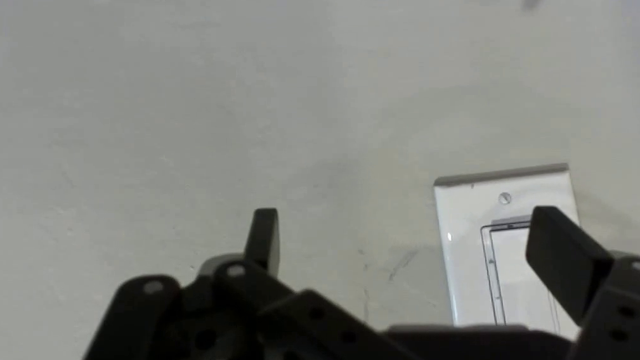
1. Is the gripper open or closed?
The gripper is open, with a wide gap between its fingers.
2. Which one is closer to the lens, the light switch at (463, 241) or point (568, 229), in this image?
point (568, 229)
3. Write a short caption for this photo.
Robot gripper facing a wall light switch
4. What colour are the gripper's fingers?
The gripper's fingers are black.
